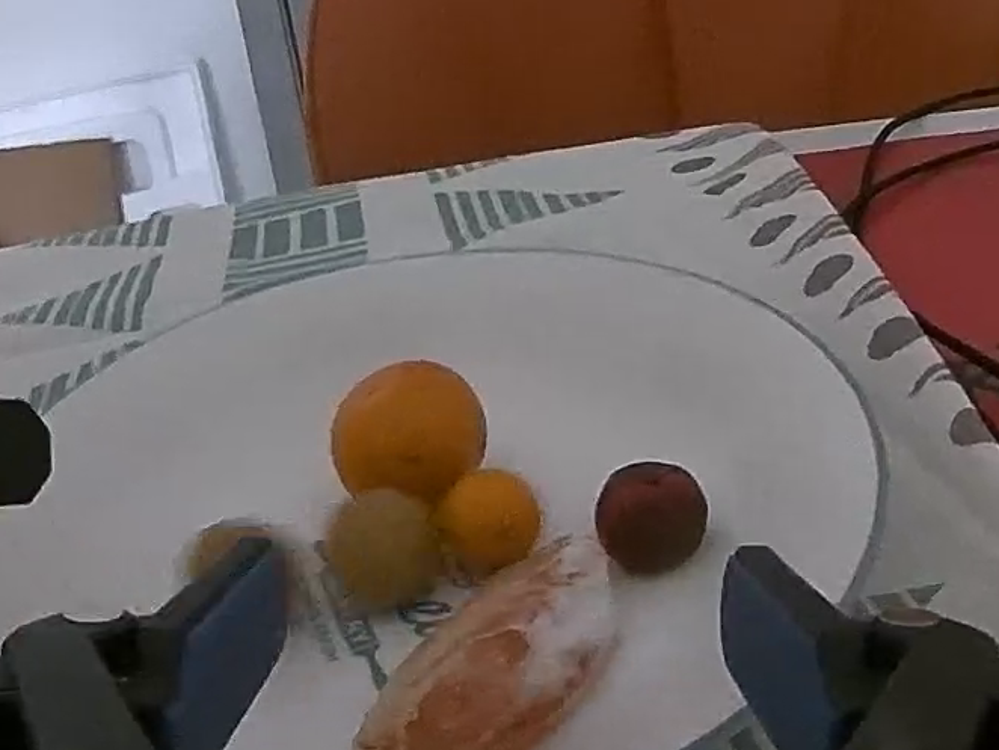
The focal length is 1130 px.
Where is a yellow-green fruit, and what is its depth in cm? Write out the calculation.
Pixel: (385, 539)
Endpoints: (366, 493), (399, 606)
Size in pixels = sqrt((399 - 366)^2 + (606 - 493)^2) = 118 px
Real size ≈ 2.6 cm
Distance = focal length * real size / size in pixels = 1130 * 2.6 / 118 = 24.9 cm
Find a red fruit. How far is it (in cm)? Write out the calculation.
Pixel: (654, 512)
Endpoints: (595, 518), (708, 518)
Size in pixels = 708 - 595 = 113 px
Real size ≈ 2.5 cm
Distance = focal length * real size / size in pixels = 1130 * 2.5 / 113 = 25.0 cm
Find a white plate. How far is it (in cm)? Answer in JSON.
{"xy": [595, 362], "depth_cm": 29.6}
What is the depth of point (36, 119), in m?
1.64
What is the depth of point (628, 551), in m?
0.24
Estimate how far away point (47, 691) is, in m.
0.08
